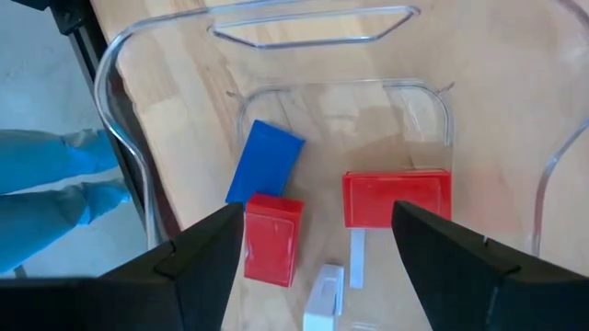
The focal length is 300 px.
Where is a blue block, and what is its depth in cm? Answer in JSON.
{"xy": [272, 147], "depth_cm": 19.9}
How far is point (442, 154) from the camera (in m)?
0.187
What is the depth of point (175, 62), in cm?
22.9
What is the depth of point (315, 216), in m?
0.214
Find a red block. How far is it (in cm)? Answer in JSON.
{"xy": [272, 212], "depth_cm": 18.8}
